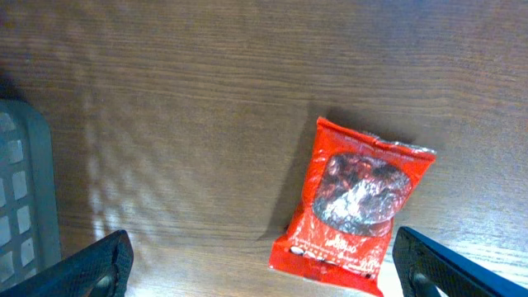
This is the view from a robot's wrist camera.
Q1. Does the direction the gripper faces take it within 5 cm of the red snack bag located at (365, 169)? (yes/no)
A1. no

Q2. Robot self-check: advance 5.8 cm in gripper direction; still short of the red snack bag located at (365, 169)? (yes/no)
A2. yes

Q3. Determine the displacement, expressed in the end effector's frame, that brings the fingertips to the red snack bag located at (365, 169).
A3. 9.3 cm to the right, then 5.3 cm down, then 14.2 cm forward

